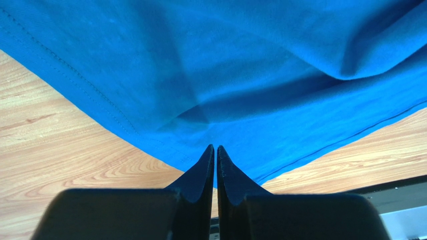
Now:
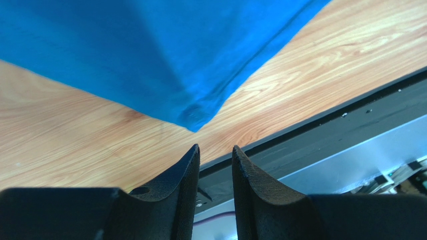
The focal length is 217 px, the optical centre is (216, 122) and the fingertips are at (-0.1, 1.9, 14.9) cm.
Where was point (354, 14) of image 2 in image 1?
[361, 149]
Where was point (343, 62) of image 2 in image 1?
[350, 169]
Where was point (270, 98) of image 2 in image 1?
[293, 183]
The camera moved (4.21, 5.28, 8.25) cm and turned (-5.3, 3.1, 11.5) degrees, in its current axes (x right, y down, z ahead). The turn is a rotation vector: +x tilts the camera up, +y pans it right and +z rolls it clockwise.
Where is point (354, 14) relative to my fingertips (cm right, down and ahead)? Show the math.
In image 1: (361, 149)
Lens distortion: small
Without the rotation = (361, 149) rotated by (5.3, -3.1, -11.5) degrees = (345, 101)
Shift in y = 101 - 14 = 87 px
Pixels from centre = 101 - 122 = -21 px
Depth = (focal length · move down - pixels from centre · move ahead) / shift = (217 · 5.28 - (-21) · 8.25) / 87 = (1145.76 - (-173.25)) / 87 = 1319.01 / 87 = 15.2 cm
Right of the camera ≈ 9.8 cm
Down from the camera ≈ -7.7 cm
From the fingertips = (right, down, depth) - fingertips = (9.8, -7.7, 15.2) - (-0.1, 1.9, 14.9) = (9.9, -9.6, 0.3) cm
Between the fingers? no
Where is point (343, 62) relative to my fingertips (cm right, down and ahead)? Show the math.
In image 1: (350, 169)
Lens distortion: small
Without the rotation = (350, 169) rotated by (5.3, -3.1, -11.5) degrees = (338, 122)
Shift in y = 122 - 62 = 60 px
Pixels from centre = 122 - 122 = 0 px
Depth = (focal length · move down - pixels from centre · move ahead) / shift = (217 · 5.28 - 0 · 8.25) / 60 = (1145.76 - 0) / 60 = 1145.76 / 60 = 19.1 cm
Right of the camera = (x - centre x) · depth / focal length = (343 - 216) · 19.1 / 217 = 11.2 cm
Down from the camera = (y - centre y) · depth / focal length = (62 - 122) · 19.1 / 217 = -5.3 cm
From the fingertips = (right, down, depth) - fingertips = (11.2, -5.3, 19.1) - (-0.1, 1.9, 14.9) = (11.3, -7.2, 4.2) cm
Between the fingers? no
